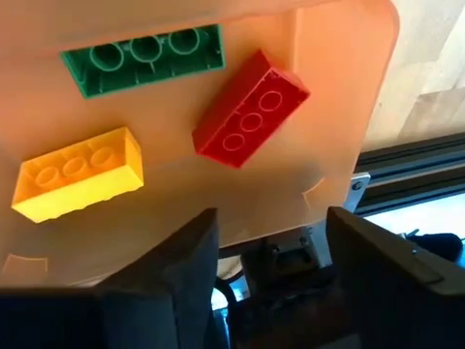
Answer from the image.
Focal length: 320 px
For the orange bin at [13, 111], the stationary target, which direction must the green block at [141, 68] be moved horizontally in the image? left
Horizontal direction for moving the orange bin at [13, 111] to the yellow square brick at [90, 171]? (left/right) right
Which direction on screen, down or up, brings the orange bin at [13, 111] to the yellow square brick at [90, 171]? down
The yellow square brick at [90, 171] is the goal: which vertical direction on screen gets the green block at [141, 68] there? down
